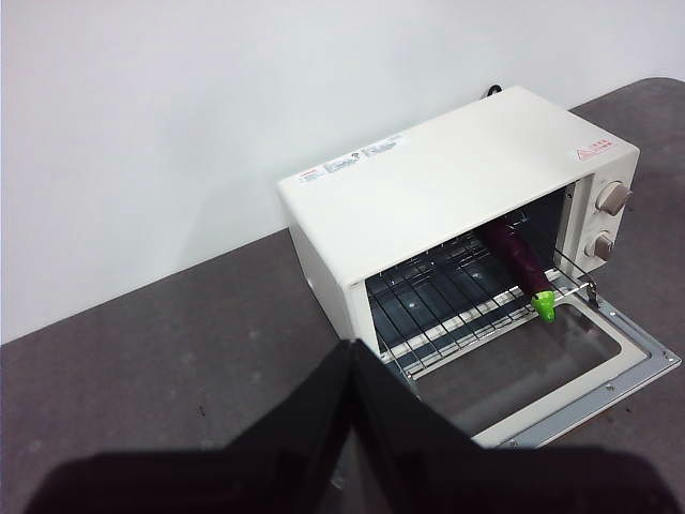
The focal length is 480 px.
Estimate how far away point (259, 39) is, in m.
0.67
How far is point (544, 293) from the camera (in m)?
0.53
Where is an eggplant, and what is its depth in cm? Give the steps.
Location: (498, 235)
Endpoints: (511, 277), (536, 257)
Span in the image = √((536 - 511)² + (277 - 257)²) = 32 px
True span ≈ 3.6 cm
Depth = focal length · true span / span in the image = 480 · 3.6 / 32 = 54.0 cm
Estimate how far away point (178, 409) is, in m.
0.63
